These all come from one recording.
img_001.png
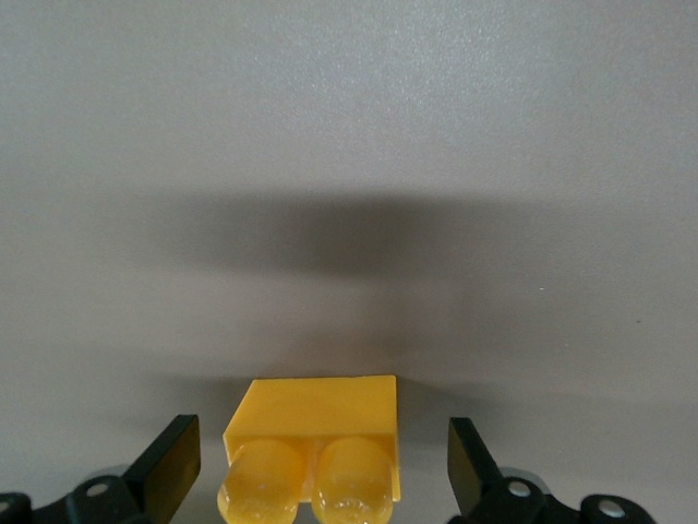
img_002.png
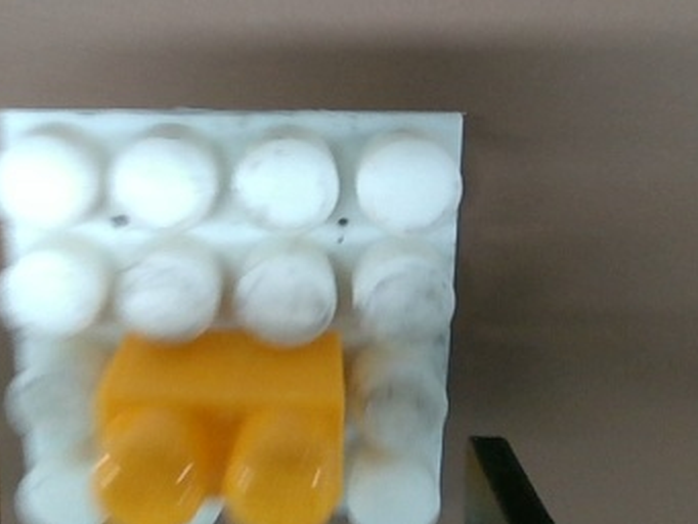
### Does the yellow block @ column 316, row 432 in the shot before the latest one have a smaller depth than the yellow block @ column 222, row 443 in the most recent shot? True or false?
true

